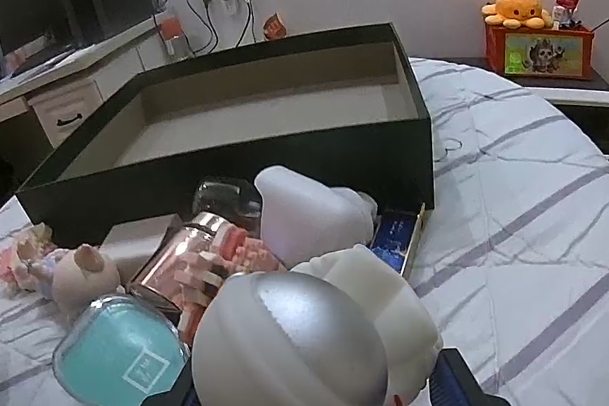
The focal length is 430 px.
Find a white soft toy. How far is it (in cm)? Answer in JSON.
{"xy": [407, 330], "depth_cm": 9.9}
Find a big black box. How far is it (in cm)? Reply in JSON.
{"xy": [329, 105], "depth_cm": 37.4}
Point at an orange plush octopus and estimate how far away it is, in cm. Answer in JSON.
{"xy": [515, 7], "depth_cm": 100.0}
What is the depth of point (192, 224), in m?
0.200
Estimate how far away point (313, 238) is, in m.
0.182
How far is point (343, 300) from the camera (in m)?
0.094
